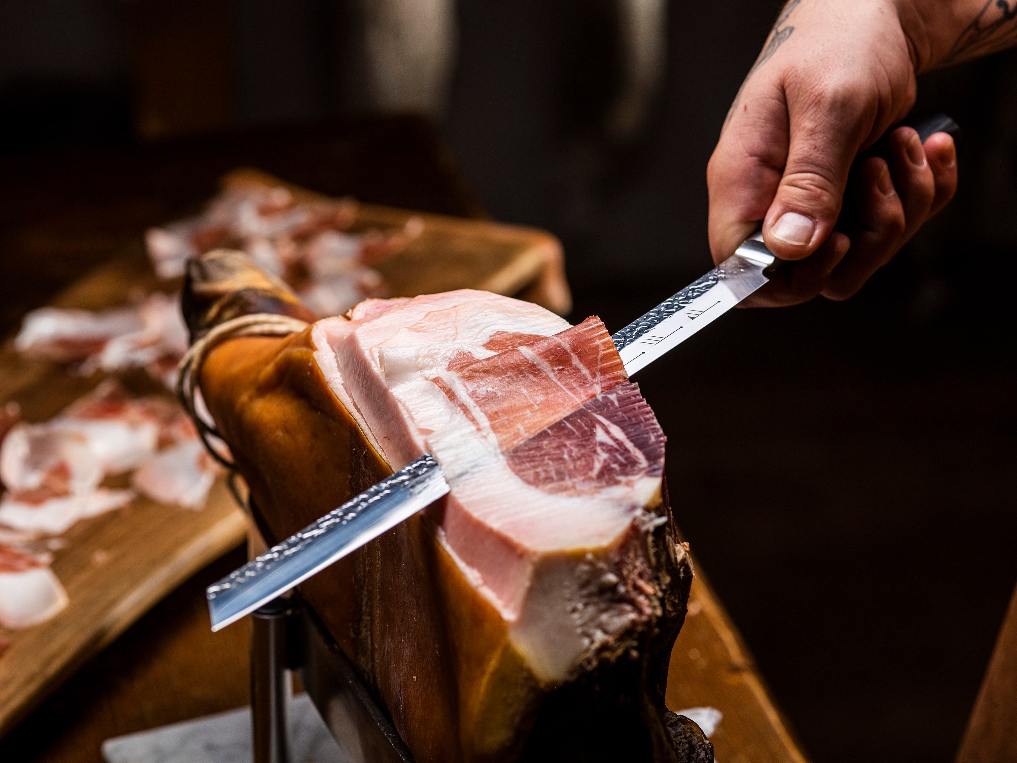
the string loop on ham seen at <206, 347>–pixel <881, 66> distance: 404 mm
more remote of the string loop on ham seen at <206, 347> and the knife seen at <429, 475>: The string loop on ham
pixel <354, 654> or pixel <580, 646> nearer camera: Pixel <580, 646>
pixel <881, 66> distance from viewpoint: 821 mm
